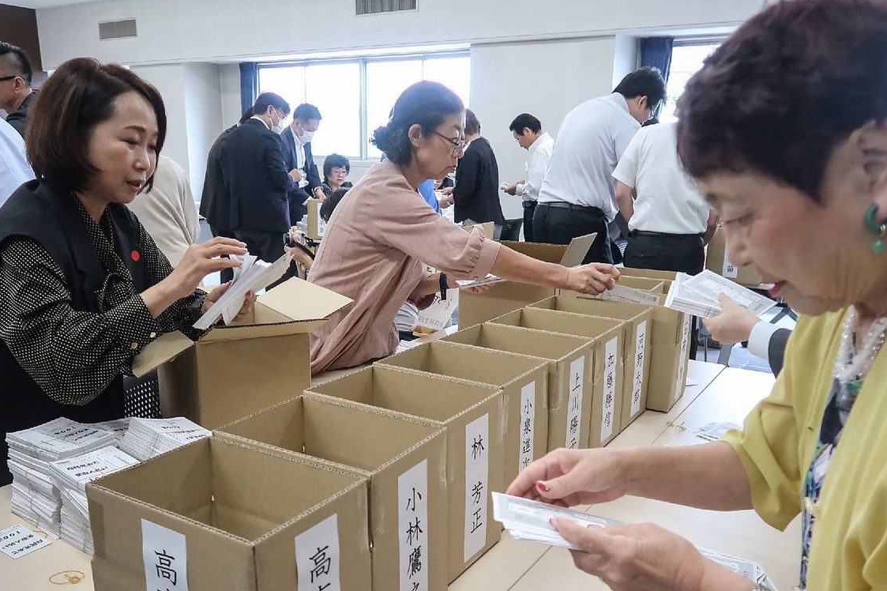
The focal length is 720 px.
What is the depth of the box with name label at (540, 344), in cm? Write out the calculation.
Opposite edges: (475, 325), (588, 445)
True span ≈ 35.8 cm
Span in pixels = sqrt((588 - 475)^2 + (445 - 325)^2) = 165 px
Distance = focal length * true span / span in pixels = 720 * 35.8 / 165 = 156.2 cm
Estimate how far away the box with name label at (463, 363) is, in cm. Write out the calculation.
Opposite edges: (429, 338), (543, 454)
True span ≈ 32.5 cm
Span in pixels = sqrt((543 - 429)^2 + (454 - 338)^2) = 163 px
Distance = focal length * true span / span in pixels = 720 * 32.5 / 163 = 143.6 cm
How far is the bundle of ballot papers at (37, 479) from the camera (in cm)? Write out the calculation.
Opposite edges: (58, 418), (57, 537)
True span ≈ 21.6 cm
Span in pixels = sqrt((58 - 57)^2 + (537 - 418)^2) = 119 px
Distance = focal length * true span / span in pixels = 720 * 21.6 / 119 = 130.7 cm
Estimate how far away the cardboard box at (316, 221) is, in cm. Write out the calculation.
Opposite edges: (316, 198), (315, 239)
True span ≈ 31.3 cm
Span in pixels = sqrt((316 - 315)^2 + (239 - 198)^2) = 41 px
Distance = focal length * true span / span in pixels = 720 * 31.3 / 41 = 549.7 cm
